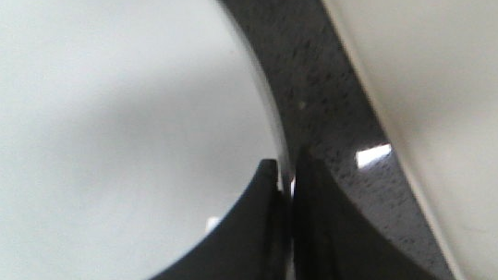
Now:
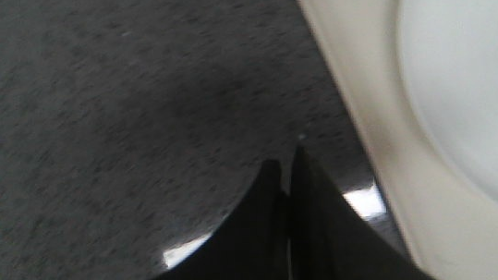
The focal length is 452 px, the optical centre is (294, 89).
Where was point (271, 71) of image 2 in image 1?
[262, 31]
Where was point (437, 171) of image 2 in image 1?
[461, 132]
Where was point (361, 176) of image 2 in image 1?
[373, 143]
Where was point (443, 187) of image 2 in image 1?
[469, 149]
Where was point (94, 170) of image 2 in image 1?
hidden
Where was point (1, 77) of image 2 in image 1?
out of view
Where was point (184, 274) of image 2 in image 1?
on the gripper
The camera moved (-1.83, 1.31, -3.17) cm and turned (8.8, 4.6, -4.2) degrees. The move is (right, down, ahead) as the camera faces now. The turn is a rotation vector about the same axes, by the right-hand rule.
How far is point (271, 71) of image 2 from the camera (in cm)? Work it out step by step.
In image 1: (262, 31)
Lens distortion: small
Without the rotation = (262, 31) rotated by (-8.8, -4.6, 4.2) degrees = (227, 97)
Parallax in x = 227 − 271 = -44 px
Pixels from centre = 227 − 294 = -67 px
Depth = (focal length × move right − pixels from centre × move ahead) ÷ parallax = (452 × (-1.83) − (-67) × (-3.17)) ÷ (-44) = (-827.16 − 212.39) ÷ (-44) = -1039.55 ÷ (-44) = 23.6 cm
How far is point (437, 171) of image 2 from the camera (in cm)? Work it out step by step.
In image 1: (461, 132)
Lens distortion: small
Without the rotation = (461, 132) rotated by (-8.8, -4.6, 4.2) degrees = (419, 213)
Parallax in y = 213 − 171 = 42 px
Pixels from centre = 213 − 89 = 124 px
Depth = (focal length × move down − pixels from centre × move ahead) ÷ parallax = (452 × 1.31 − 124 × (-3.17)) ÷ 42 = (592.12 − (-393.08)) ÷ 42 = 985.2 ÷ 42 = 23.5 cm
